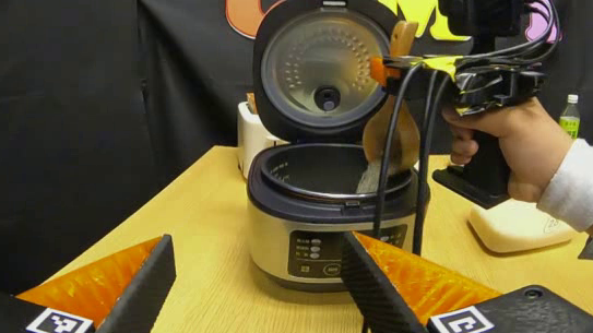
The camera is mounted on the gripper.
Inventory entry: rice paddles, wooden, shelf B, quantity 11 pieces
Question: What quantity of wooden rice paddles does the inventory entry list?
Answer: The entry lists 11 pieces.

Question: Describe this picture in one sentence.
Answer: A person's hand holds a black device with cables near a wooden paddle over an open rice cooker on a light wooden table, with orange-padded gripper fingers in the foreground.

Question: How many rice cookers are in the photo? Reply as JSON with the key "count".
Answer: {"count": 1}

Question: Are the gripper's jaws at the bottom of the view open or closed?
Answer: They are open.

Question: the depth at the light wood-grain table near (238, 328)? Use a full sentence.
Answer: In this image, the depth of the light wood-grain table near (238, 328) is roughly 0.356 m.

